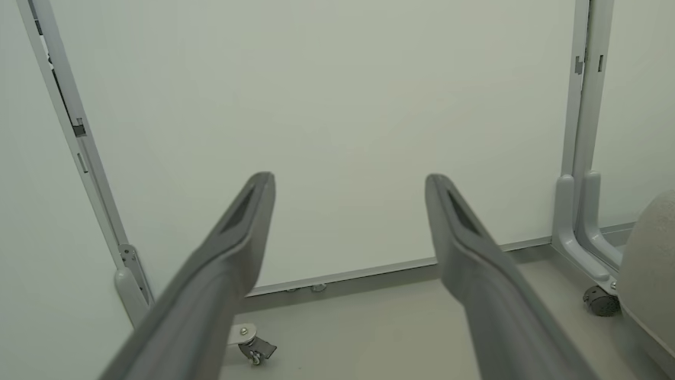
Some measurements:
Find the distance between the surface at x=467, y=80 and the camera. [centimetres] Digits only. 72.7
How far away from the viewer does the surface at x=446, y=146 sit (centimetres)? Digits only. 77.5
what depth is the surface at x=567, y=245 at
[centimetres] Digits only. 85.3
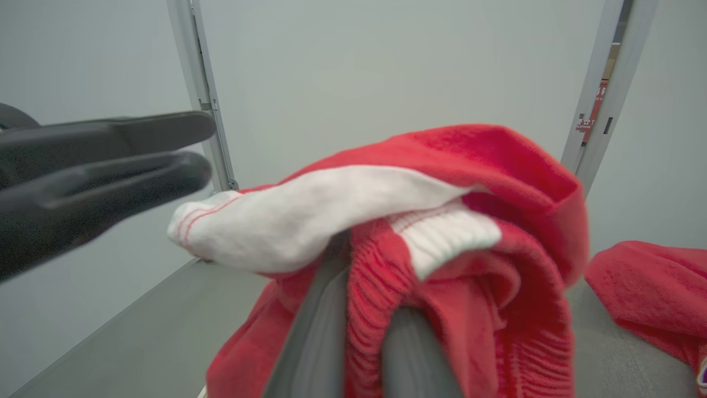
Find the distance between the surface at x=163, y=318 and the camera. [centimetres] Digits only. 71.6
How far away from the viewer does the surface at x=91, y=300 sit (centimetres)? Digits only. 56.0
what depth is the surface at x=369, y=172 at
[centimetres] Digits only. 8.1
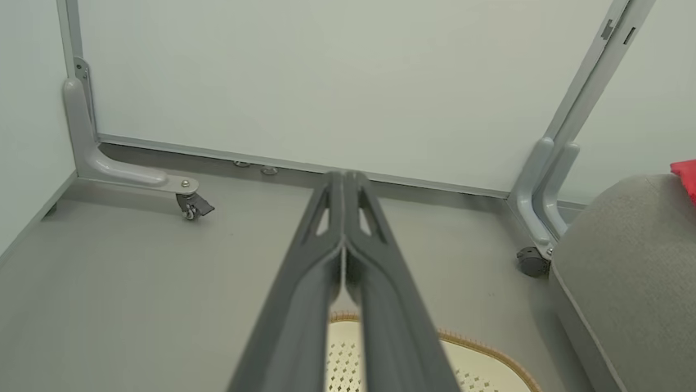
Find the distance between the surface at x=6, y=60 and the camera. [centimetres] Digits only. 45.5
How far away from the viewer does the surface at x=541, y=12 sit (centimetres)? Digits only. 72.4
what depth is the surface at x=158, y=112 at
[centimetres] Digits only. 77.3
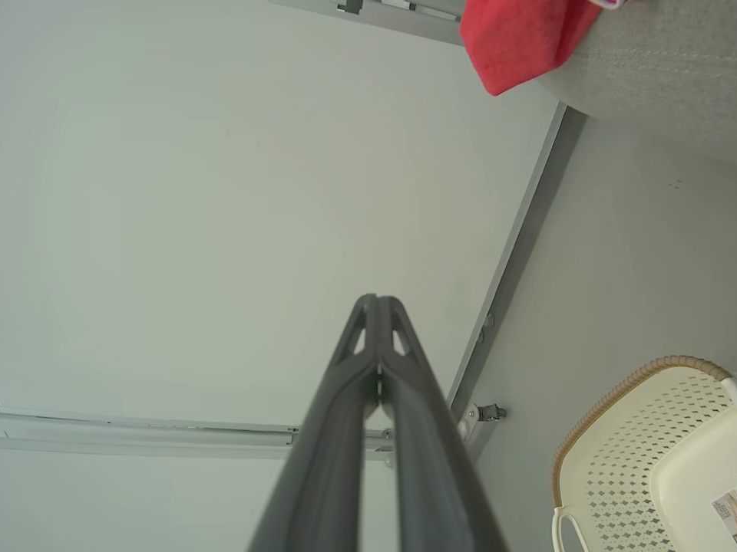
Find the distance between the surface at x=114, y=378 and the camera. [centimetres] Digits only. 94.5
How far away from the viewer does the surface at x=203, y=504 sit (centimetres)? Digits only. 76.6
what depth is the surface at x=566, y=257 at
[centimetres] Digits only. 74.3
